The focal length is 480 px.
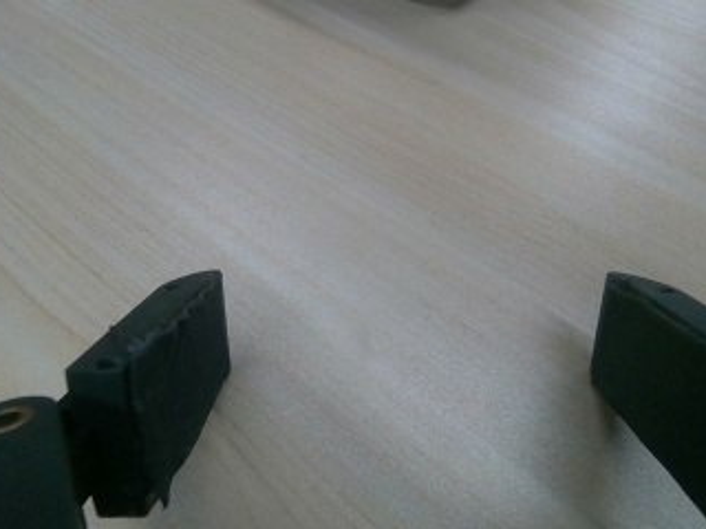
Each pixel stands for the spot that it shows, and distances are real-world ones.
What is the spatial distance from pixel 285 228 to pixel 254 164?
23 mm

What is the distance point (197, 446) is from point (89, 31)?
0.14m

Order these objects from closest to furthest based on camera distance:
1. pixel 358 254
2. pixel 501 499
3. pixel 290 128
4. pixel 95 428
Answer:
pixel 95 428, pixel 501 499, pixel 358 254, pixel 290 128

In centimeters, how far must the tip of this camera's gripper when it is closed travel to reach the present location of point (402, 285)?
0.2

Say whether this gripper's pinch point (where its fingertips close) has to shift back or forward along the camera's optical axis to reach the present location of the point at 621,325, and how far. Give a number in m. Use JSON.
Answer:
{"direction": "back", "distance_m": 0.033}

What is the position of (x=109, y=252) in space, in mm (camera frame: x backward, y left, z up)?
(-119, 60, 3)

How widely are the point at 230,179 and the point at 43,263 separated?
0.05 m

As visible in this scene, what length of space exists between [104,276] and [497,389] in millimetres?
94

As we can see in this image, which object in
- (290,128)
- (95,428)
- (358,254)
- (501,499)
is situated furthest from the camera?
(290,128)

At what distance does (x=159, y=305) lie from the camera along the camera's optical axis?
2.93 inches

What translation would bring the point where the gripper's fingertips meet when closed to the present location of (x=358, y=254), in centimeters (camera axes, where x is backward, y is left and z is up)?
(-0.5, 1.0, 0.9)

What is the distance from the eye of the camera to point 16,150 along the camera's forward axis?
5.34 inches

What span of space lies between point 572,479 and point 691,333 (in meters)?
0.04

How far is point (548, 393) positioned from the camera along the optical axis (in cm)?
10.0

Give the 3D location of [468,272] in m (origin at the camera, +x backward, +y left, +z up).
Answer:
(-0.114, -0.028, -0.002)

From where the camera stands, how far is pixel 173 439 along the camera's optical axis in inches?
2.74

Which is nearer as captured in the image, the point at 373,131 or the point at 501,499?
the point at 501,499

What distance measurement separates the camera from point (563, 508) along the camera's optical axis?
3.53 inches

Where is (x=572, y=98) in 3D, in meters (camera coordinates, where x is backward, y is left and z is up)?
(-0.142, -0.066, 0.050)

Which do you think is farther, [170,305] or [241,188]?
[241,188]

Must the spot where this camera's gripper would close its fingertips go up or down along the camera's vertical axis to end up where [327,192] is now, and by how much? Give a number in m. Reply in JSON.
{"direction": "up", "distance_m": 0.025}

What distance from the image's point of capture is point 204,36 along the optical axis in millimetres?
158

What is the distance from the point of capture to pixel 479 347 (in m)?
0.10

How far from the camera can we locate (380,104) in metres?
0.14

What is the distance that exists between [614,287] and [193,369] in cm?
7.1

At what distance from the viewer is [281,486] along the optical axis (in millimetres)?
93
